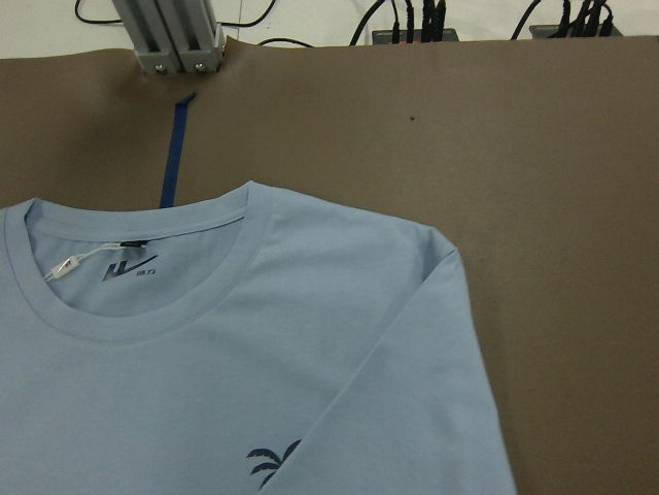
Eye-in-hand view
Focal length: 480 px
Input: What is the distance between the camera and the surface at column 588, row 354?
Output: 30.0 cm
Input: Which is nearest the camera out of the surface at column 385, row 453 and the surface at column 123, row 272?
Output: the surface at column 385, row 453
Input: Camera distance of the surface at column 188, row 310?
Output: 32.0 cm
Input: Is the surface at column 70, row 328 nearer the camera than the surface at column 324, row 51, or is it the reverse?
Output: the surface at column 70, row 328
